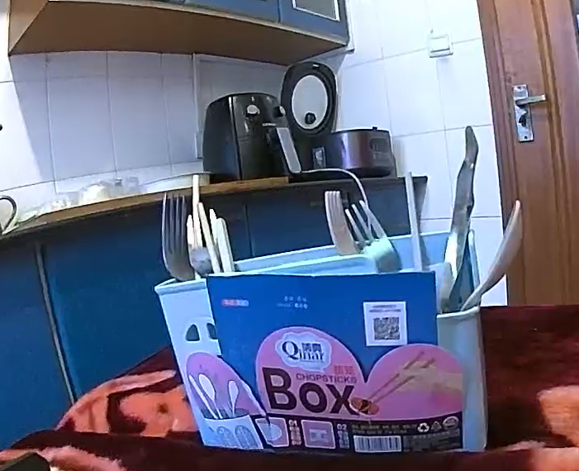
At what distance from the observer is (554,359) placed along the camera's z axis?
0.345 m

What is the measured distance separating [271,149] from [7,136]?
0.727 meters

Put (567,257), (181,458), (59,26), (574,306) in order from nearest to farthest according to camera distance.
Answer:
1. (181,458)
2. (574,306)
3. (59,26)
4. (567,257)

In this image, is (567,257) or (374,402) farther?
(567,257)

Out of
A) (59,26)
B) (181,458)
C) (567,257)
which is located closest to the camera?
(181,458)

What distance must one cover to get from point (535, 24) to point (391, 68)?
525mm

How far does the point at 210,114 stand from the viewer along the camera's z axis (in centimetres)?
144.6

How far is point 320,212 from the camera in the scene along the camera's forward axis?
1.286 meters

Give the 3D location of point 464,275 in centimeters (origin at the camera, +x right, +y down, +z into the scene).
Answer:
(10.0, 2.1, 27.8)

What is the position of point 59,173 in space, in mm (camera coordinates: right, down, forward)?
(-627, -201, 1290)

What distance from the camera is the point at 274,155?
1.410 m

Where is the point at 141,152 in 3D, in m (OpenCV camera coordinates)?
(-0.447, -0.267, 1.487)

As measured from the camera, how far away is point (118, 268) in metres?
0.862

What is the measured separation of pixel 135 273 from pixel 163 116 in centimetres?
80.4

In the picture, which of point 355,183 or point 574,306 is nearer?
point 574,306

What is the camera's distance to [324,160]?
1591mm

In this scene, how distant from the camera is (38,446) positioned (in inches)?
13.70

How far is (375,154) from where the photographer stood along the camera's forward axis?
5.160 feet

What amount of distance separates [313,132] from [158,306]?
3.391 ft

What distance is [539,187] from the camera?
138.1 cm

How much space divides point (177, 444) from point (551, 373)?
27.1 cm

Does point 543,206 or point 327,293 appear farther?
point 543,206

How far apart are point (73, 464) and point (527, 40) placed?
1.546m
